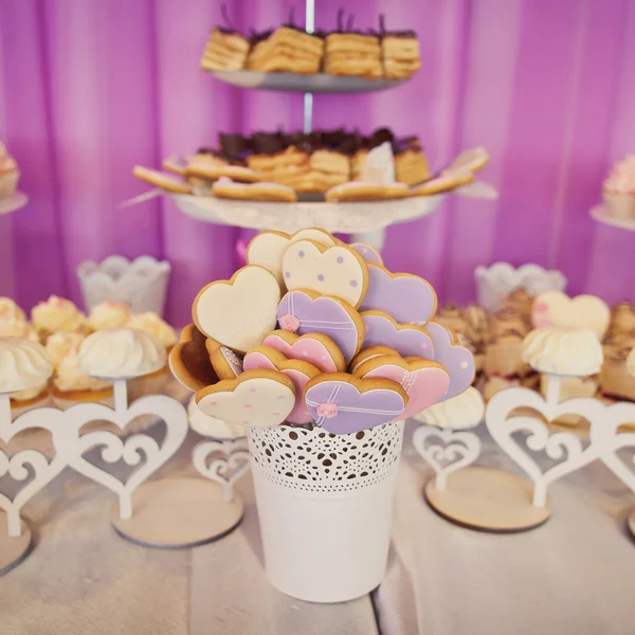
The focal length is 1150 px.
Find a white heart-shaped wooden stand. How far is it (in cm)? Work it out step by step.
Location: (120, 445)
Edges: (58, 453), (187, 423)
Size in the image = sqrt((187 - 58)**2 + (453 - 423)**2) = 132 px
Real size ~ 11.1 cm
Depth = focal length * real size / size in the image = 1150 * 11.1 / 132 = 96.7 cm
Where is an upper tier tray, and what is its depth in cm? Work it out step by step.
Location: (305, 82)
Edges: (207, 71), (404, 82)
Size in the image = sqrt((404 - 207)**2 + (82 - 71)**2) = 197 px
Real size ~ 22.2 cm
Depth = focal length * real size / size in the image = 1150 * 22.2 / 197 = 129.6 cm
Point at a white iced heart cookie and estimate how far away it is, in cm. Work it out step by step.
Location: (250, 399)
Edges: (196, 402), (294, 396)
Size in the image = sqrt((294 - 196)**2 + (402 - 396)**2) = 98 px
Real size ~ 6.9 cm
Depth = focal length * real size / size in the image = 1150 * 6.9 / 98 = 81.0 cm
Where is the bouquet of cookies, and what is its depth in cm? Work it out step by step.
Location: (318, 339)
Edges: (182, 334), (472, 356)
Size in the image = sqrt((472 - 182)**2 + (356 - 334)**2) = 291 px
Real size ~ 21.0 cm
Depth = focal length * real size / size in the image = 1150 * 21.0 / 291 = 83.0 cm
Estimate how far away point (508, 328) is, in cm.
110.8
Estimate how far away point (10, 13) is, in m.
1.340
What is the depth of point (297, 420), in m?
0.827
